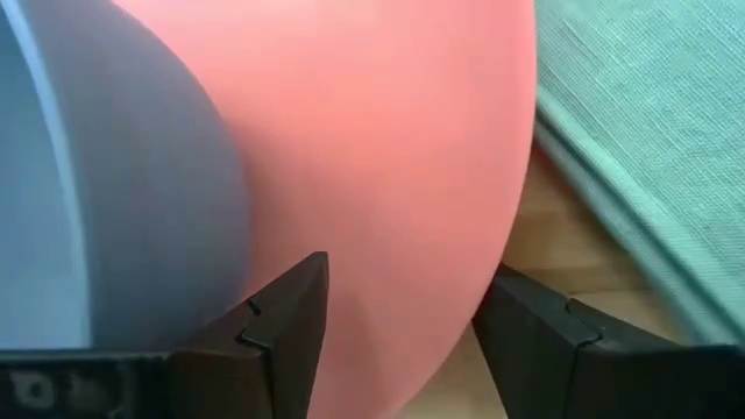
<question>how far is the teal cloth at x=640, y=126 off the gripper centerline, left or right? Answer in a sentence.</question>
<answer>The left/right displacement of the teal cloth at x=640, y=126 relative to the tool tip is 5.0 centimeters to the right.</answer>
